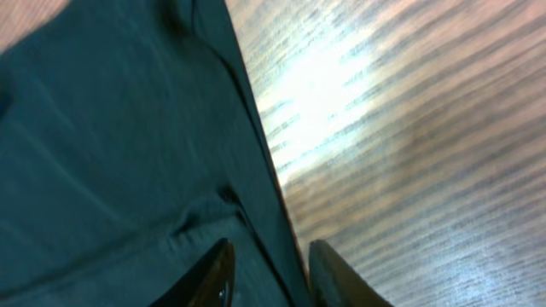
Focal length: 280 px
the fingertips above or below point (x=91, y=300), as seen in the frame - above
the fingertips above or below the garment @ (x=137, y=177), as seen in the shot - below
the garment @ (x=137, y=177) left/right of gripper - left
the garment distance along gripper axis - 7.6 centimeters
